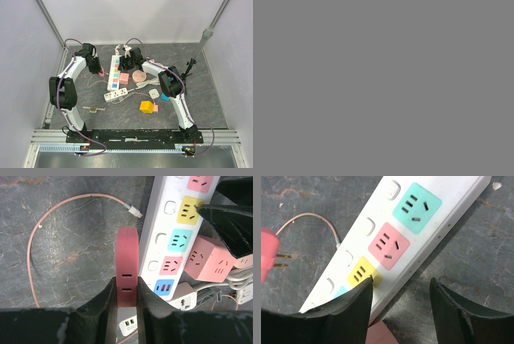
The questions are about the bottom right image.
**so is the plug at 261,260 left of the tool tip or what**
yes

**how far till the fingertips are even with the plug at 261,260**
roughly 0.020 m

